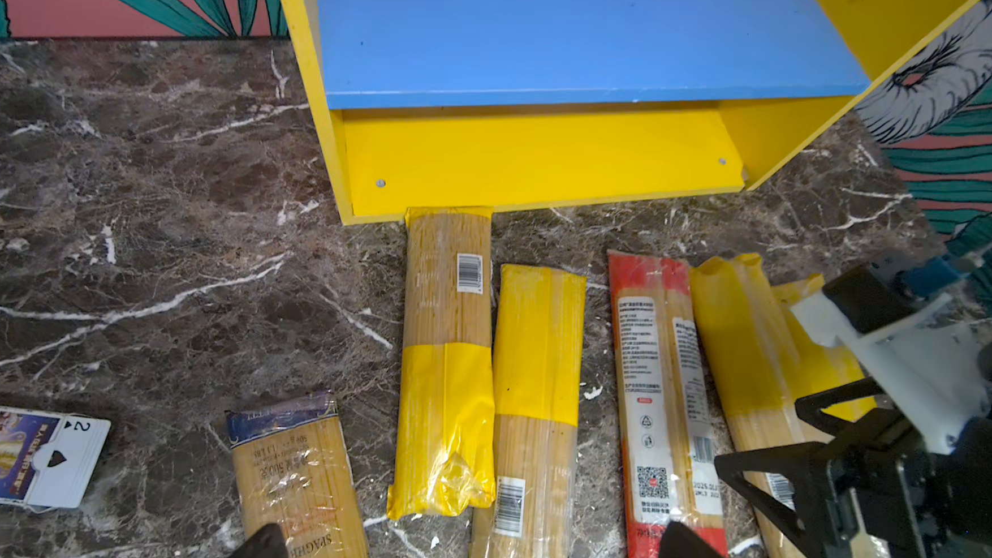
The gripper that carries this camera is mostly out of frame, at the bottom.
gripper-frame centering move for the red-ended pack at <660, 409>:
Right 16.9 centimeters, then down 12.6 centimeters.
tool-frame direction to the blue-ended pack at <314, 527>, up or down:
Down.
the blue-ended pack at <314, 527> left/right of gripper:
Left.
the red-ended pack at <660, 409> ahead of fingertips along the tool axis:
20.9 centimeters.
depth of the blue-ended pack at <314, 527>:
27.1 centimeters.
